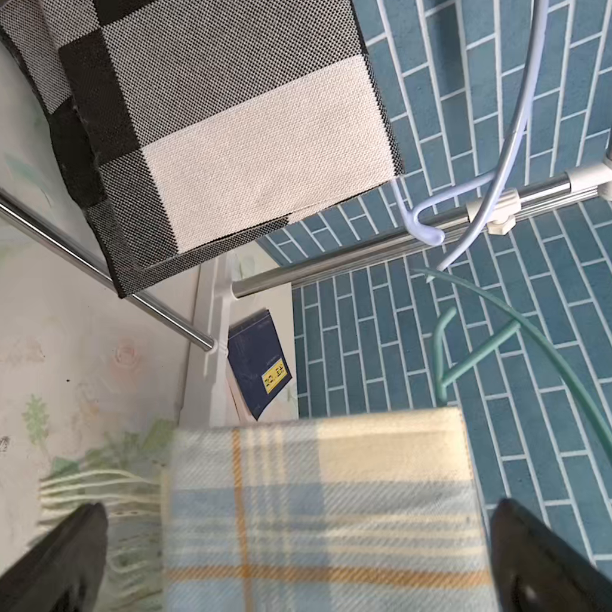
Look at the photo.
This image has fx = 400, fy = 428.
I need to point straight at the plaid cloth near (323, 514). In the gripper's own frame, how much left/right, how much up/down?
0.6in right, 5.3in down.

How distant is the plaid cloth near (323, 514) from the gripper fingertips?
6.4in.

